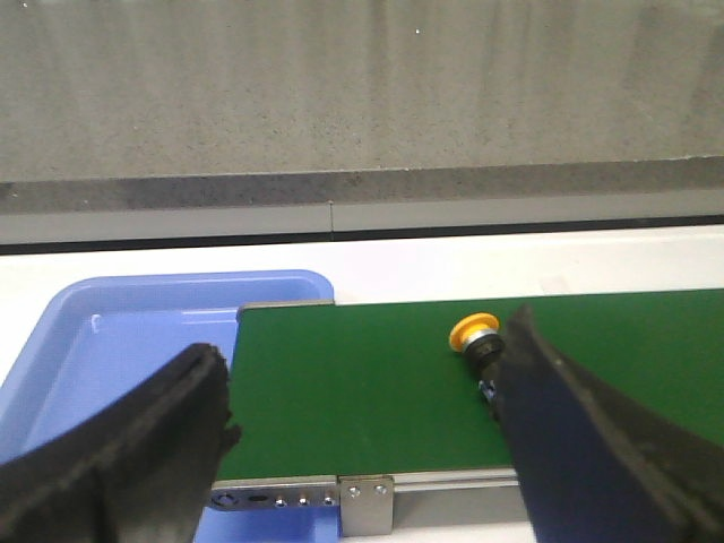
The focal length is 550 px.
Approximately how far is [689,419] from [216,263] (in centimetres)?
45.1

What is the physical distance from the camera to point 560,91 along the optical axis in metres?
0.72

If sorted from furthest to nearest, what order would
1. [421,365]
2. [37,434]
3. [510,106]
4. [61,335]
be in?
[510,106], [61,335], [37,434], [421,365]

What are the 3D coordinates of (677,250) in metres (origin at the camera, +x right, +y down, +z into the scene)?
(0.341, 0.005, 0.607)

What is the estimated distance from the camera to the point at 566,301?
1.469 ft

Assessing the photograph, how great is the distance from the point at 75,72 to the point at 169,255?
360 mm

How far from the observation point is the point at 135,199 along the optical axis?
1.899ft

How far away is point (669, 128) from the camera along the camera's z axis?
626 mm

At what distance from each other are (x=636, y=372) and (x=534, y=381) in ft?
1.11

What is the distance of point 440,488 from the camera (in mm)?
344

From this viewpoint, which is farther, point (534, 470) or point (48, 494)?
point (534, 470)

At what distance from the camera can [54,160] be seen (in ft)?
1.93

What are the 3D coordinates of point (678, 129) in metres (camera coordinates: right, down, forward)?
(0.351, -0.130, 0.623)

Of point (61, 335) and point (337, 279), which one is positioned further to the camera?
point (337, 279)

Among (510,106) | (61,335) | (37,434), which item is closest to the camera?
(37,434)

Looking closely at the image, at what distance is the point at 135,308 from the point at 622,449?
0.53 meters

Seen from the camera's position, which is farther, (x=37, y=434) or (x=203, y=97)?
(x=203, y=97)

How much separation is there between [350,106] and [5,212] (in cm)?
39.8

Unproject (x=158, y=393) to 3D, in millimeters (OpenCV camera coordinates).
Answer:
(-33, 24, 91)

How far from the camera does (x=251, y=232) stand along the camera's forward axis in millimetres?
624

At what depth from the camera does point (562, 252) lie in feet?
2.00

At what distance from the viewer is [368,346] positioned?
41.9 centimetres

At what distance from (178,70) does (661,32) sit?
0.74 meters
